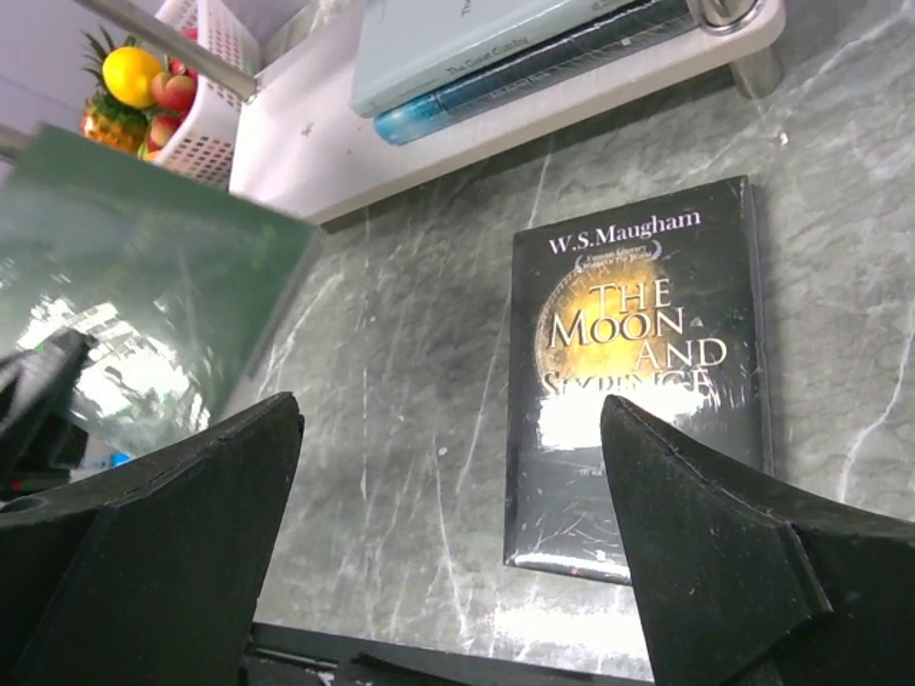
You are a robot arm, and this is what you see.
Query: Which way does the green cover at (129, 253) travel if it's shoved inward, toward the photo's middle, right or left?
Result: Right.
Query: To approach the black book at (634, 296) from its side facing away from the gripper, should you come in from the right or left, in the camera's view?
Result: Right.
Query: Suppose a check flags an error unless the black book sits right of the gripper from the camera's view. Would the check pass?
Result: Yes.
